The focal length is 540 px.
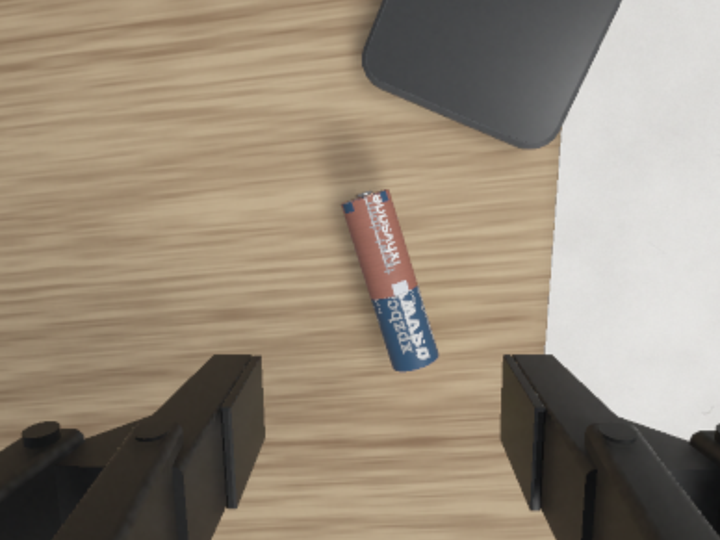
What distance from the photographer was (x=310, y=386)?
219mm

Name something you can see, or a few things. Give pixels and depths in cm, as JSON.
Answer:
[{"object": "battery", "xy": [390, 281], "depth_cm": 19.0}]

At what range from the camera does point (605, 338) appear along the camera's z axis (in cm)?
20.4

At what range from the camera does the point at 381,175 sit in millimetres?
201

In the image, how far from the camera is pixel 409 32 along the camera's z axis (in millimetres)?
182

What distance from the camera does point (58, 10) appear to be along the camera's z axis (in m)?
0.20

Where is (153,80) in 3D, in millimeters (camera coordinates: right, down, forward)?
(-79, -72, 202)

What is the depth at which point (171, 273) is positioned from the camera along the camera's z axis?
0.22m

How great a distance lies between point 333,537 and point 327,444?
0.04m

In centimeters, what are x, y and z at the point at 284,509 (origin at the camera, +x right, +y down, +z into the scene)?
(-3.2, 10.1, 23.1)

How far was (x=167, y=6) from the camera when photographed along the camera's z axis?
19.7 centimetres

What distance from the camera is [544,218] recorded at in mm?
198
